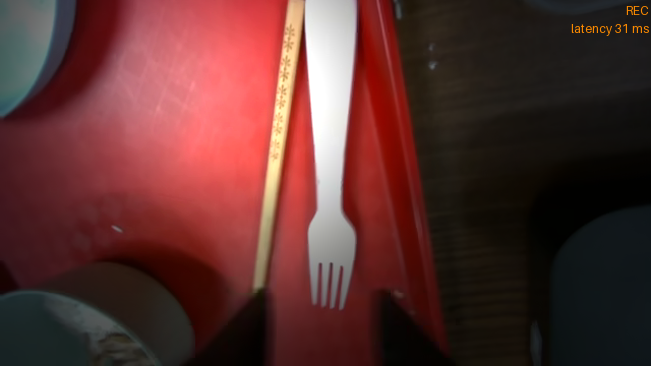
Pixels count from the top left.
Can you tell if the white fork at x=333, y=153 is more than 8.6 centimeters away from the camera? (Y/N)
Y

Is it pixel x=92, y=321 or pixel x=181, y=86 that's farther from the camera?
Pixel x=92, y=321

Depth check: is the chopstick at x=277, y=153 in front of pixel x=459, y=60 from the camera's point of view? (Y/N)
N

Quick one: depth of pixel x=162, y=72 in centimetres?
16.5 centimeters

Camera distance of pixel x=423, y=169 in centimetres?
16.4 centimeters

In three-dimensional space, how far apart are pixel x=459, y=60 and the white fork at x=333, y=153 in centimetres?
6.9 centimeters

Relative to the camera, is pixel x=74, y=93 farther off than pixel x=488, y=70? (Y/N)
Y

